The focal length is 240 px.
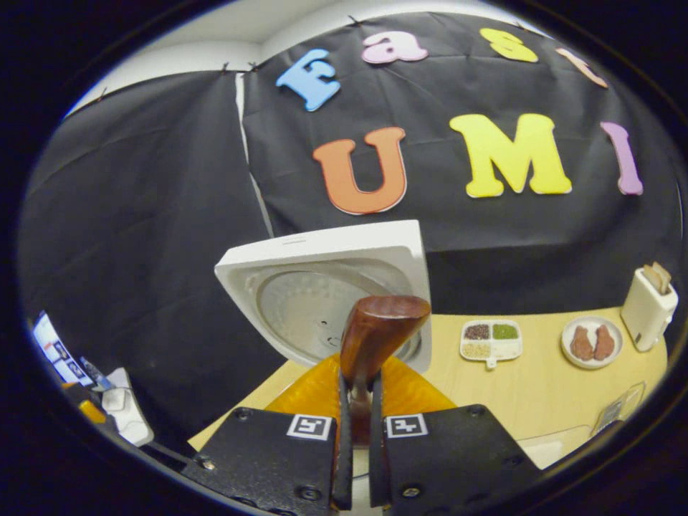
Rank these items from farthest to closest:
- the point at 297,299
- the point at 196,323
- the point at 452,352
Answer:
the point at 196,323 > the point at 452,352 > the point at 297,299

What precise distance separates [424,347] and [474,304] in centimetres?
61.4

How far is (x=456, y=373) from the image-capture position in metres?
0.411

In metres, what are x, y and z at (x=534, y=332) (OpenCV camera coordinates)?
(0.497, 0.222, 0.420)

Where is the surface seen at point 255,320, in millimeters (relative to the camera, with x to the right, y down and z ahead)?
(-107, 85, 255)

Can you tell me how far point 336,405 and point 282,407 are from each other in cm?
2.4

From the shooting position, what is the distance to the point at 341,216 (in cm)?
78.1

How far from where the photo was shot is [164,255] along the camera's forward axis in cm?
82.7

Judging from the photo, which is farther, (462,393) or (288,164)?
(288,164)

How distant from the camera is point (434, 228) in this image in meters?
0.668

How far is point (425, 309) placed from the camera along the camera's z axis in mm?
80

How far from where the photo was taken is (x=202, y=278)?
88.0 cm

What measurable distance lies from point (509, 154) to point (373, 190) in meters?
0.463

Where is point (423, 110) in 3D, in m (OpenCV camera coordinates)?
(0.237, -0.522, 0.546)

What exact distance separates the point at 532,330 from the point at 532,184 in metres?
0.477

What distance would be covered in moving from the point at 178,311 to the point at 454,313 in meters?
1.237

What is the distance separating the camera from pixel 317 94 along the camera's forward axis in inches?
24.71

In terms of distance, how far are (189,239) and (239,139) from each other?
0.503m

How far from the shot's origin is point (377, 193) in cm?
70.6

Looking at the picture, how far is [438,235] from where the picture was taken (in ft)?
2.189

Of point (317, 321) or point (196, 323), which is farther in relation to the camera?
point (196, 323)

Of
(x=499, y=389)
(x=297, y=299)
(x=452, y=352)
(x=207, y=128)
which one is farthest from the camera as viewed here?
(x=207, y=128)
